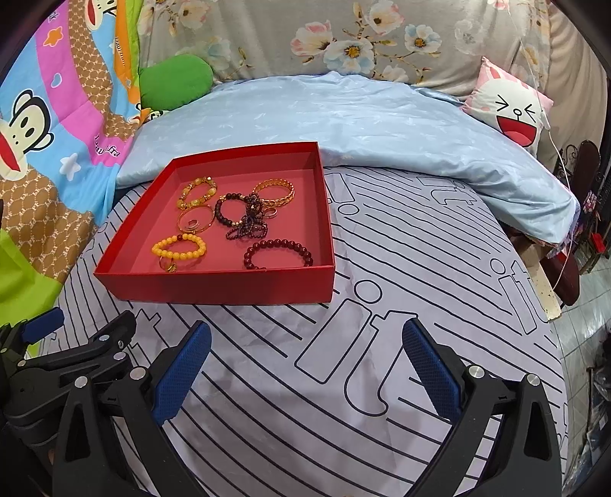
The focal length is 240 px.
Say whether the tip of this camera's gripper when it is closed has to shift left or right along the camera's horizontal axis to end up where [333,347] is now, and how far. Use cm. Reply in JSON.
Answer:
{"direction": "right", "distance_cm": 2.0}

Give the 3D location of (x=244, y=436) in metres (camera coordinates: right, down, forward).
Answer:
(-0.045, 0.129, 0.130)

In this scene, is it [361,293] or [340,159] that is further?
[340,159]

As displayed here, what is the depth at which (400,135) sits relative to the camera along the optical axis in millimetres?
389

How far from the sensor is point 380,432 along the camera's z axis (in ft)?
0.42

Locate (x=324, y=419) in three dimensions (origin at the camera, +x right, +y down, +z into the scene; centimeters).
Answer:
(1.3, 11.5, 13.9)

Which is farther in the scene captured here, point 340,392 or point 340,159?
point 340,159

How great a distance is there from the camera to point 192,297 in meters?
0.19

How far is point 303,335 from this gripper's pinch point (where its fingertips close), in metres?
0.06

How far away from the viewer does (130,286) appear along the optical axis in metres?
0.18

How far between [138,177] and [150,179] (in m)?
0.03

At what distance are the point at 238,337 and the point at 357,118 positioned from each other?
47.8cm

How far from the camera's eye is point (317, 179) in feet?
0.95

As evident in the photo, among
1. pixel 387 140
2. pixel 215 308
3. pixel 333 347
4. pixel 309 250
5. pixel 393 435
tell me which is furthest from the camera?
pixel 387 140

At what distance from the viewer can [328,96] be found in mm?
603

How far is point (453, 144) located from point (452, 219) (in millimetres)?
242

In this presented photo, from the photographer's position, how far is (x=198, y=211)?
296mm

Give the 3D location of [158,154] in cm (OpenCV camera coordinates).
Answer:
(-28.6, -19.7, 35.8)

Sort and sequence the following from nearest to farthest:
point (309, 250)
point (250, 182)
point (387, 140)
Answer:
point (309, 250) < point (250, 182) < point (387, 140)

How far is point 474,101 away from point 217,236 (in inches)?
41.53

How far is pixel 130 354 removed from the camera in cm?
16.5

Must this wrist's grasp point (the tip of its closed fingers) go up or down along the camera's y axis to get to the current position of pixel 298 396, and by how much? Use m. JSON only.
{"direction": "down", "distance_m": 0.065}

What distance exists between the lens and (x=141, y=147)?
406 mm

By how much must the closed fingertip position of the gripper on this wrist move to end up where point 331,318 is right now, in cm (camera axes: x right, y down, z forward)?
(1.9, 1.5, 6.3)

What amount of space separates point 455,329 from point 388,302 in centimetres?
6.9

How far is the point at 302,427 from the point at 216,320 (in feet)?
0.38
